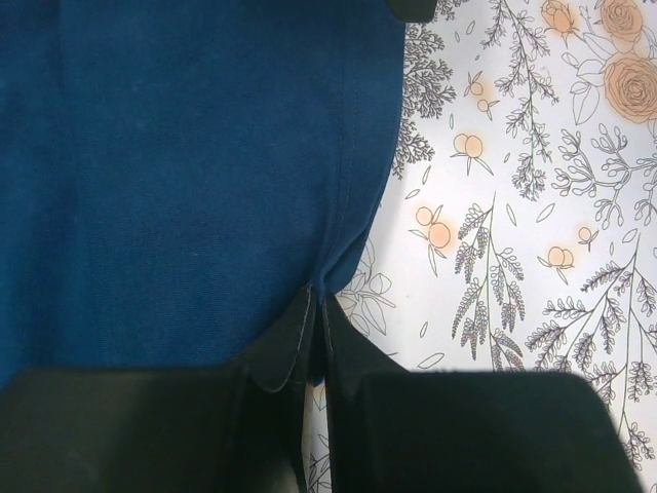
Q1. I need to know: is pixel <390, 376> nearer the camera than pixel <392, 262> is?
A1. Yes.

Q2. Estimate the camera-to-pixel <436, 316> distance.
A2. 17.7 centimeters.

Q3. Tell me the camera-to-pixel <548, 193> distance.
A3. 19.5 centimeters.

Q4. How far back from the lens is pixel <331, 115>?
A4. 17.3 centimeters.

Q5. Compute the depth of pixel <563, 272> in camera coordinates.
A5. 19.0 centimeters.

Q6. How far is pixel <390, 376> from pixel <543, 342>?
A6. 18.2 centimeters.

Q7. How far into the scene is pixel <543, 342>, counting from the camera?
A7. 18.4 centimeters.

